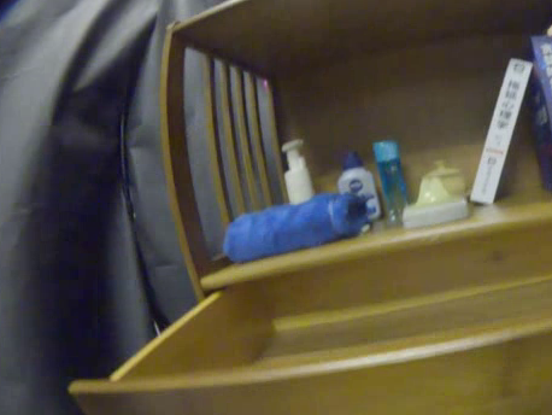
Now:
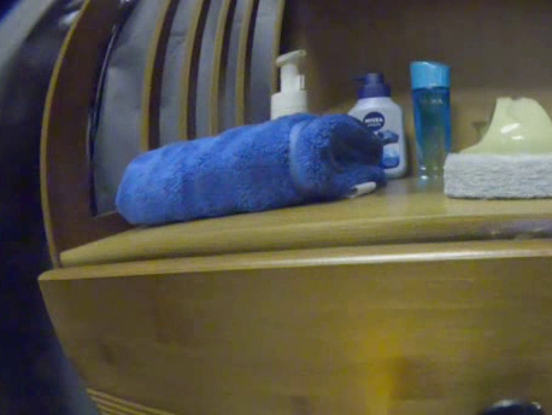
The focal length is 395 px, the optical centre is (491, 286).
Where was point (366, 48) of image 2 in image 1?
[337, 128]
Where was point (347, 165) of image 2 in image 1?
[356, 218]
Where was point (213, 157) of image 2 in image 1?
[289, 222]
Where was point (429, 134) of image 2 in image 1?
[392, 190]
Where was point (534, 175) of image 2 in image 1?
[440, 215]
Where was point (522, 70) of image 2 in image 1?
[444, 132]
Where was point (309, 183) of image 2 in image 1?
[341, 231]
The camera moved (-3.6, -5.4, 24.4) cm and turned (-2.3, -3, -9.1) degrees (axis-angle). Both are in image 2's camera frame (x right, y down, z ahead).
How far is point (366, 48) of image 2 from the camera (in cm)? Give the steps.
Match in image 1: (337, 128)
Lens distortion: too large to triangulate
Estimated depth ≈ 39.8 cm
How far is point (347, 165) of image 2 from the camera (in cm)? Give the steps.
Match in image 1: (356, 218)
Lens distortion: too large to triangulate
Estimated depth ≈ 22.5 cm
